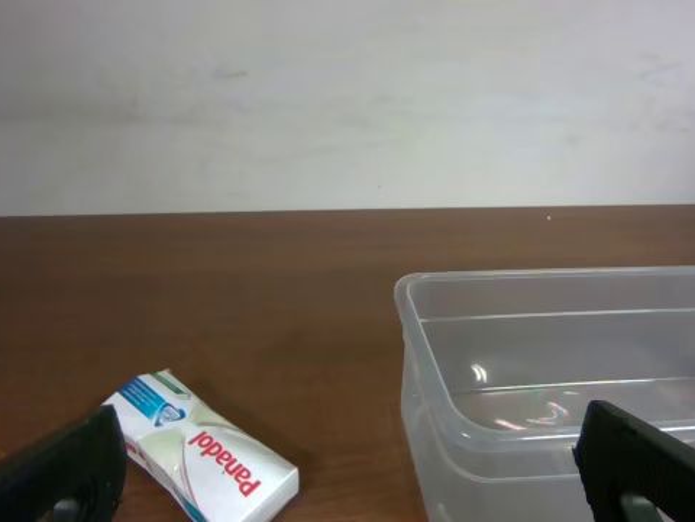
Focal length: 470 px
Query: Tell me if point (210, 425) is farther away than point (546, 102). Reply YES or NO.
Result: NO
Query: Point (207, 409) further away than point (462, 92)? Reply YES or NO.
Result: NO
Query: From where the camera stands, is point (542, 437) or point (400, 57) closer?
Result: point (542, 437)
Query: For this image, is point (537, 152) less than 20 inches away from the camera? Reply YES or NO.
Result: NO
